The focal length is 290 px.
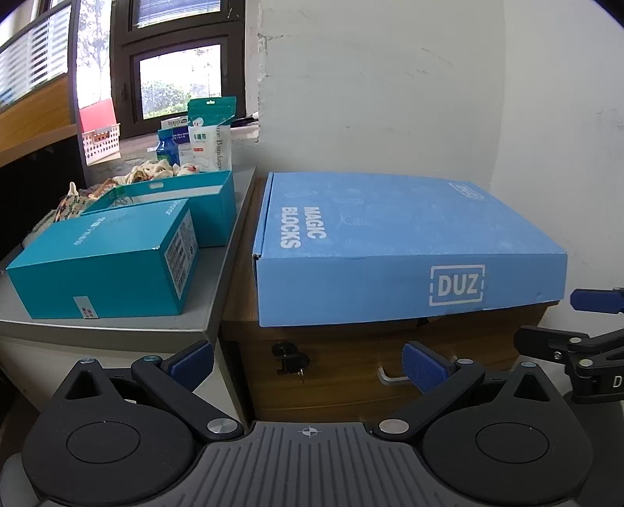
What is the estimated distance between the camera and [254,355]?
0.266 metres

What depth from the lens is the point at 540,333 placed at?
0.128 metres

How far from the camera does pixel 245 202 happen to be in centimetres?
38.5

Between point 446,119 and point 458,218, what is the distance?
0.415m

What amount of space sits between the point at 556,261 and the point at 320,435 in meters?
0.315

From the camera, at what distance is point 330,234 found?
0.240 m

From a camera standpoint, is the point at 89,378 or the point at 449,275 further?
the point at 449,275

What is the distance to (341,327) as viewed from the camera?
0.256 metres

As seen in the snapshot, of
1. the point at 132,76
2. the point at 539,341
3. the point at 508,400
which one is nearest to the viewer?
the point at 508,400

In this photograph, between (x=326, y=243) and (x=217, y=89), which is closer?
(x=326, y=243)

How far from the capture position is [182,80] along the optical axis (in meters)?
1.155

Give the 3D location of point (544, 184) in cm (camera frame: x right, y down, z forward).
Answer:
(50.3, -18.6, 44.9)

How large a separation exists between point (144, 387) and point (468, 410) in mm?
95

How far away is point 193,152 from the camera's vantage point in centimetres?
48.4

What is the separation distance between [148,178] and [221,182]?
7.15 inches

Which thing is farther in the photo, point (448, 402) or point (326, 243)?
point (326, 243)

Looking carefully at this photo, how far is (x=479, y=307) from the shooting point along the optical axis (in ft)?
0.751

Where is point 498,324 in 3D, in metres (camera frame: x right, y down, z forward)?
(0.223, 0.062, 0.288)

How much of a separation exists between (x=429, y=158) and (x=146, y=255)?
24.78 inches

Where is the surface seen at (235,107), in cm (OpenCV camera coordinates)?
(-12.1, -27.3, 41.9)

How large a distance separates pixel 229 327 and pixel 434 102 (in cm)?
61.5

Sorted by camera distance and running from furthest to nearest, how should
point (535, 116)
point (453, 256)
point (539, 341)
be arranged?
point (535, 116) > point (453, 256) > point (539, 341)

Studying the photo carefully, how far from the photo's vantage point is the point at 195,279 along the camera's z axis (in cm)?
22.7
